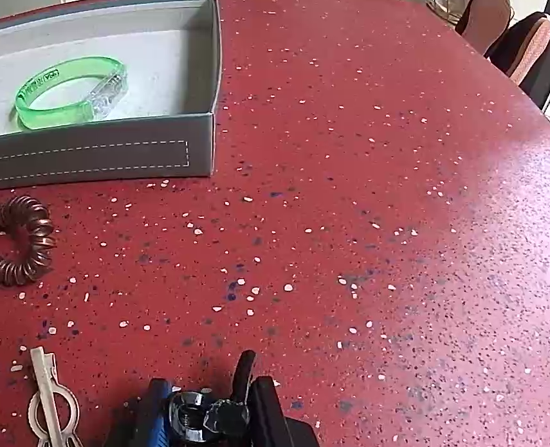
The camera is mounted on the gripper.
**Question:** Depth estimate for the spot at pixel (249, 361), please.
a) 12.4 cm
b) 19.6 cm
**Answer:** a

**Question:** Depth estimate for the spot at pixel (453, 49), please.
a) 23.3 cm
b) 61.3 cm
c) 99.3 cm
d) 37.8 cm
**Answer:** d

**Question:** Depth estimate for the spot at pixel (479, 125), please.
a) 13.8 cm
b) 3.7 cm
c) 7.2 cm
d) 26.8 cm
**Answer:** d

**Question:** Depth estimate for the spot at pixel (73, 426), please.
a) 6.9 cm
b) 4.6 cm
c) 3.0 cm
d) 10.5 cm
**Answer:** d

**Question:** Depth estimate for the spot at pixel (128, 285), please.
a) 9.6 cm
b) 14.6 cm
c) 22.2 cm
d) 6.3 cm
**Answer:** b

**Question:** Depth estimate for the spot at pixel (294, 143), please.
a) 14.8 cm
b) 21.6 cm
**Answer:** b

